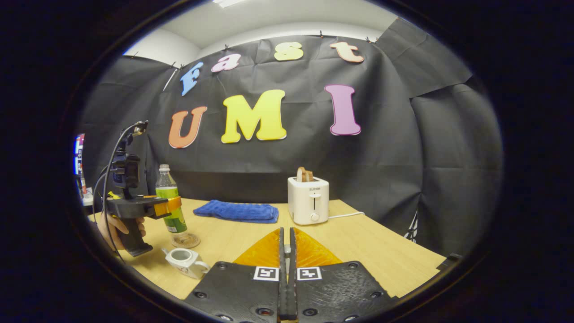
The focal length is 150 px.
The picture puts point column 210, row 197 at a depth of 69.0 cm.
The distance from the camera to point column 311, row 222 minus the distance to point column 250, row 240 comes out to 8.8 cm.
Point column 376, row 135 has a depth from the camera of 57.2 cm.
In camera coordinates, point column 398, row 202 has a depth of 51.4 cm.
